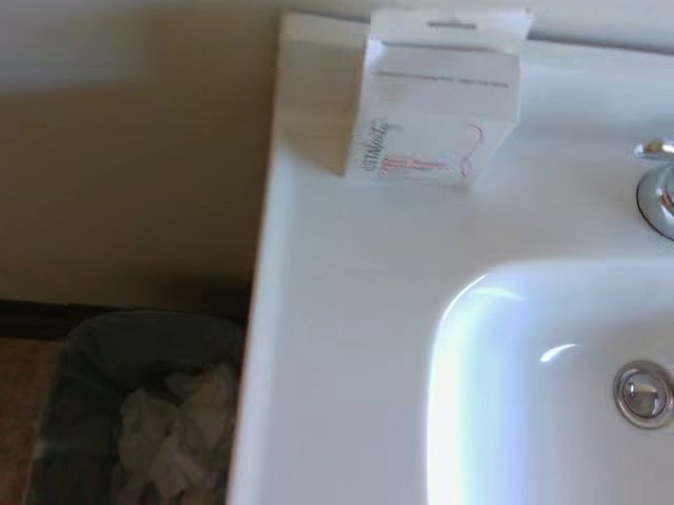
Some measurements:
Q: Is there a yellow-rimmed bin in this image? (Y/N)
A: N
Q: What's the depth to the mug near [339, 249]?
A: No mug in view, so I can't say.
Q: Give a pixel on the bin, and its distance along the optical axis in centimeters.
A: [94, 340], 82.1 cm
